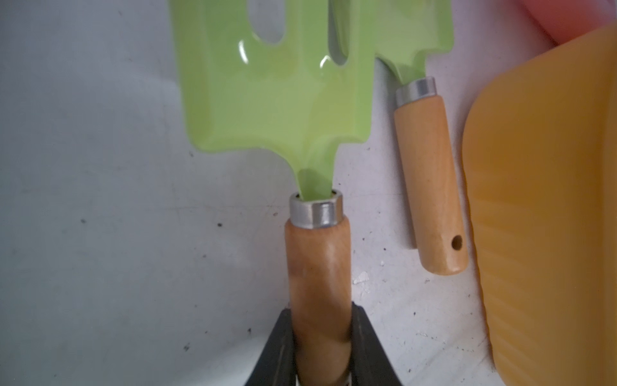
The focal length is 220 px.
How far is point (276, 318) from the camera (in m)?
0.099
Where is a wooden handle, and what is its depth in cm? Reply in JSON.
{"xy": [421, 122], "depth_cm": 9.7}
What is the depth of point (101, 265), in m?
0.073
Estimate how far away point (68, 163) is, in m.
0.067
